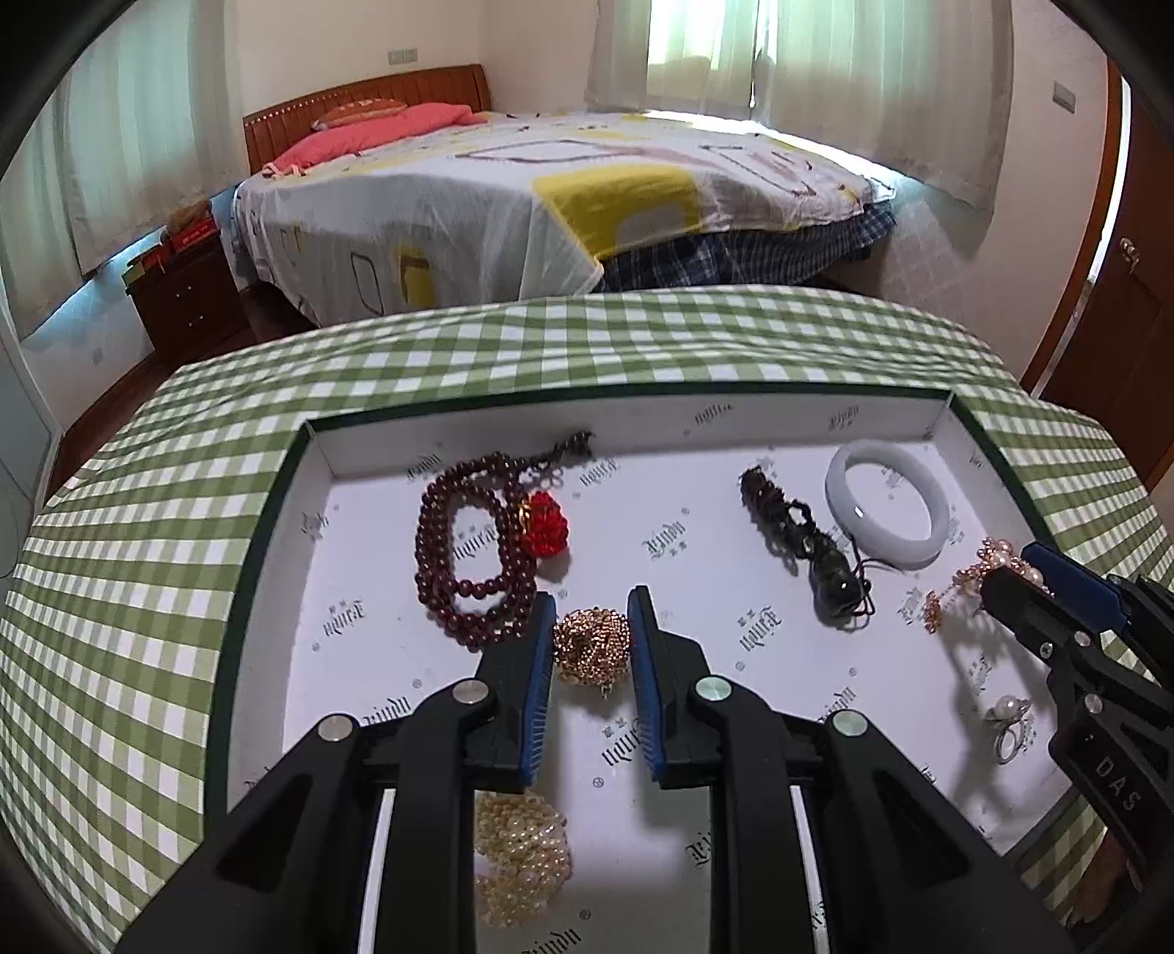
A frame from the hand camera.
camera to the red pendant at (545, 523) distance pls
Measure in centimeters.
About 14.9 centimeters.

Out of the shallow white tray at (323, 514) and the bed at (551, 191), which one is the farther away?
The bed is the more distant one.

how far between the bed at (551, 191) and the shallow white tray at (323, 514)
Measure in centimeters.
31.0 centimeters or so.

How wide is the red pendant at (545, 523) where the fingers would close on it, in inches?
roughly 0.7 inches

